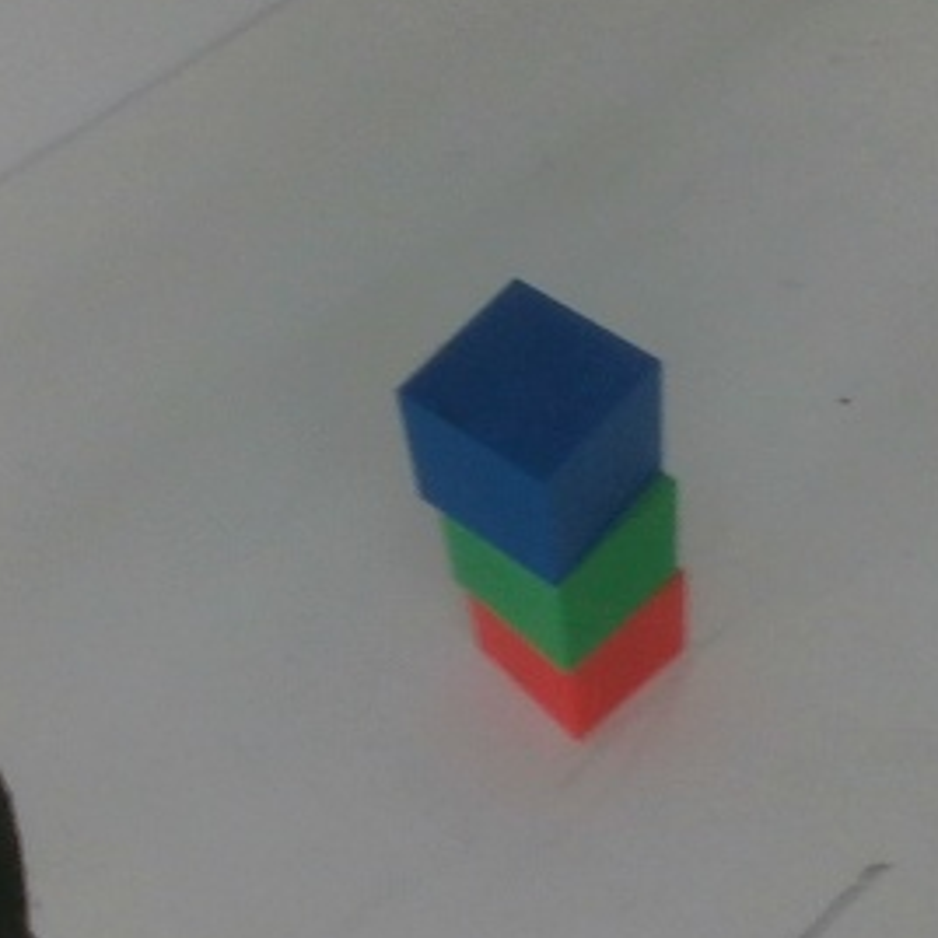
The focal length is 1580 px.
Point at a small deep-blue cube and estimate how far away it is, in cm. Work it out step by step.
Pixel: (533, 397)
Edge pixels: (434, 358), (635, 492)
Size in pixels = sqrt((635 - 434)^2 + (492 - 358)^2) = 242 px
Real size: about 6.8 cm
Distance = focal length * real size / size in pixels = 1580 * 6.8 / 242 = 44.4 cm
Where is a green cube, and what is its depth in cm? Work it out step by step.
Pixel: (565, 617)
Edge pixels: (480, 599), (672, 558)
Size in pixels = sqrt((672 - 480)^2 + (599 - 558)^2) = 196 px
Real size: about 5.9 cm
Distance = focal length * real size / size in pixels = 1580 * 5.9 / 196 = 47.6 cm
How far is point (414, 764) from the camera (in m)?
0.521
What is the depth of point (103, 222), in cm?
70.1
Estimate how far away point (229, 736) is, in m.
0.536
